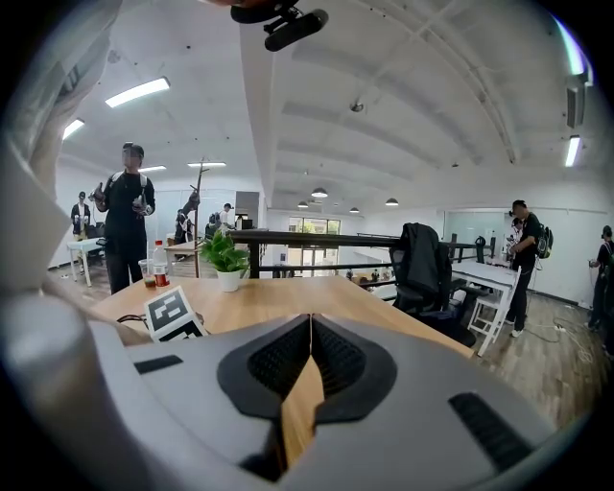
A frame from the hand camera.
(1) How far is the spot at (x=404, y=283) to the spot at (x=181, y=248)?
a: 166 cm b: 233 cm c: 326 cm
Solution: b: 233 cm
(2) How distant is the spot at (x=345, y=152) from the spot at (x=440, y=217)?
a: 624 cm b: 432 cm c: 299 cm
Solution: b: 432 cm
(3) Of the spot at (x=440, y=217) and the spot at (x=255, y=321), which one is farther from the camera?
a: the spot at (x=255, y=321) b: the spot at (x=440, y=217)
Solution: b: the spot at (x=440, y=217)
